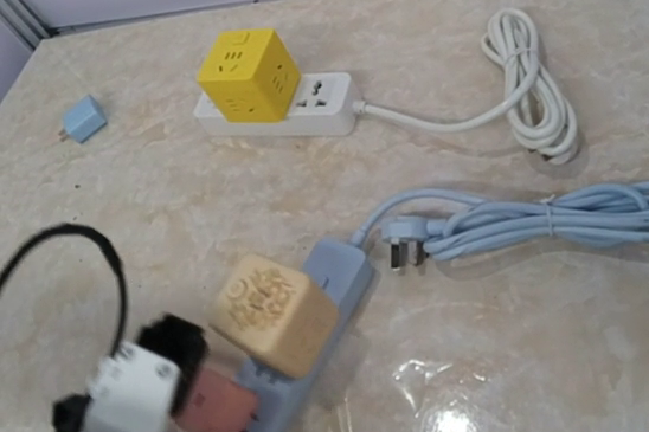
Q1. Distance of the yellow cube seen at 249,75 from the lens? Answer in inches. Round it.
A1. about 19 inches

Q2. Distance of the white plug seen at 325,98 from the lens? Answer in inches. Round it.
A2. about 21 inches

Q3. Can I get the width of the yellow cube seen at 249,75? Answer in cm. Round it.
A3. about 9 centimetres

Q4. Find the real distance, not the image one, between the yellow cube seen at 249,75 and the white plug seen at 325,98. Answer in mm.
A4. about 75 millimetres

